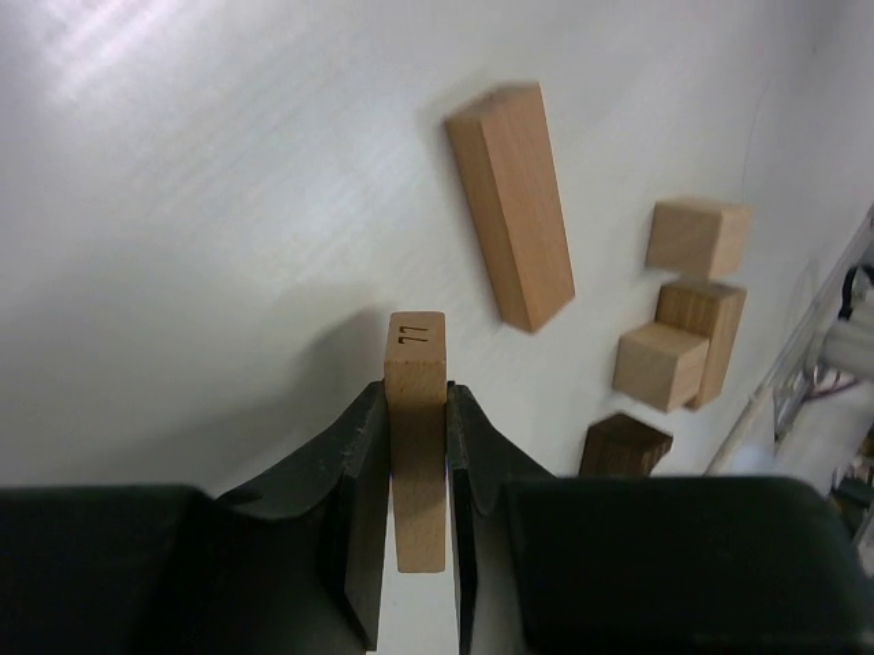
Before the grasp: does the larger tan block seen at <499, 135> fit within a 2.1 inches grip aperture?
Yes

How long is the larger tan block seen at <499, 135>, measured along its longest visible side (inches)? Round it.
I'd guess 3 inches.

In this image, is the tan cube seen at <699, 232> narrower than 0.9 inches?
No

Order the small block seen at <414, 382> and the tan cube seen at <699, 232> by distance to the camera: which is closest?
Going with the small block.

